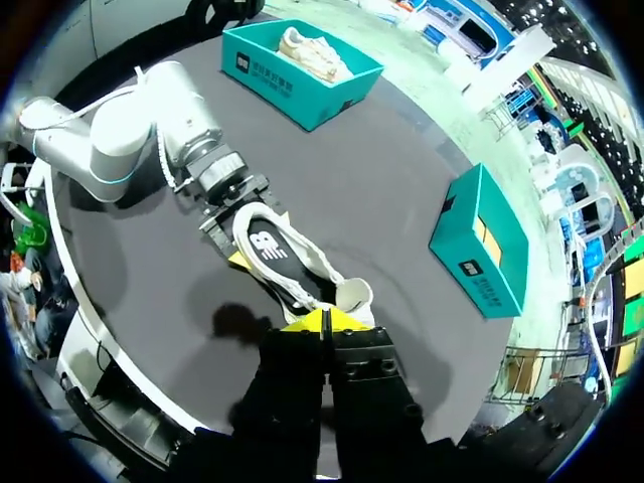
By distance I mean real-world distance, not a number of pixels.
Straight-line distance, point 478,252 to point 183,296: 58.8 cm.
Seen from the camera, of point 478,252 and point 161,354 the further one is point 478,252.
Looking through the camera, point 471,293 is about 48.1 cm away.
